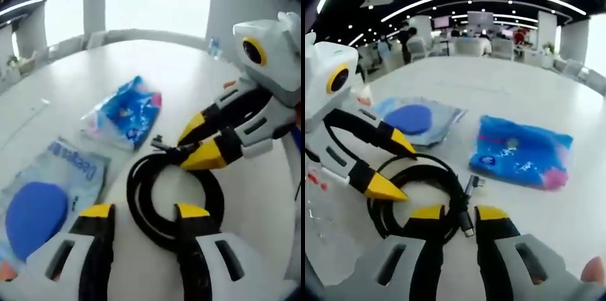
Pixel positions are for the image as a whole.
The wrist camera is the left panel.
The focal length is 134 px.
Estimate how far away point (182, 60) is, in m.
0.55
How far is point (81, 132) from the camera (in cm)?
18.9
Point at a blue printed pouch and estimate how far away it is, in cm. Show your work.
Pixel: (122, 117)
Opposite edges: (106, 98), (146, 137)
Size in the image = √((146 − 106)² + (137 − 98)²) = 56 px
Real size ≈ 7.6 cm
Depth = focal length × real size / size in the image = 134 × 7.6 / 56 = 18.2 cm
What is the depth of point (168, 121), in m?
0.21
